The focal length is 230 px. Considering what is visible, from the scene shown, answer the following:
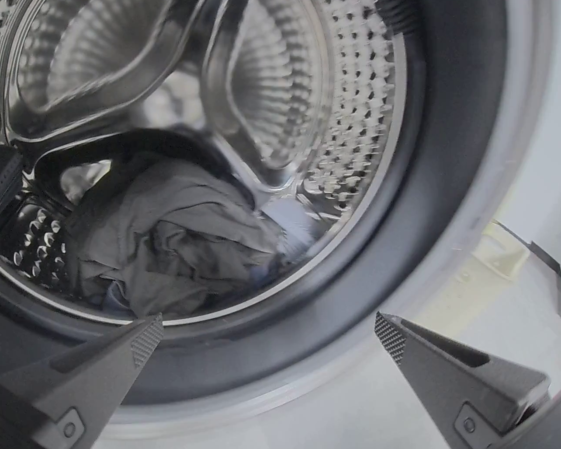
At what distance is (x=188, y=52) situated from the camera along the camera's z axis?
0.690ft

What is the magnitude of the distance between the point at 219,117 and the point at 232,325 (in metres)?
0.260

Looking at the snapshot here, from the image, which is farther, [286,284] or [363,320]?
[286,284]

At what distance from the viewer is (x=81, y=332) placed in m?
0.125

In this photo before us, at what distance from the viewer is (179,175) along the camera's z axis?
0.202 m

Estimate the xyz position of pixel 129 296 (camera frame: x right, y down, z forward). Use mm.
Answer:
(-133, 67, 174)

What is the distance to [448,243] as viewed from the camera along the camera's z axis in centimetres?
13.1

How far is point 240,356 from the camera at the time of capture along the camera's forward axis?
0.580 ft

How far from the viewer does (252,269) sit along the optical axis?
0.242 m

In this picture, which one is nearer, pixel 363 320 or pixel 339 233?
pixel 363 320

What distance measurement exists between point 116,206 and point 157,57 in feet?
0.591

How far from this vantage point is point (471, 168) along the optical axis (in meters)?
0.104

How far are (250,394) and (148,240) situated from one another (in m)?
0.155

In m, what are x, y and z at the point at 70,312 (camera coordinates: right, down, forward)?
(-0.156, 0.071, 0.125)

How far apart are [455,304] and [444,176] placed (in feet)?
1.493

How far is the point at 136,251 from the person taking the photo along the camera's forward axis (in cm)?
18.2

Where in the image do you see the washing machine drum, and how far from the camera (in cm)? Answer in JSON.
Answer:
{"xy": [107, 26], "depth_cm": 15.8}
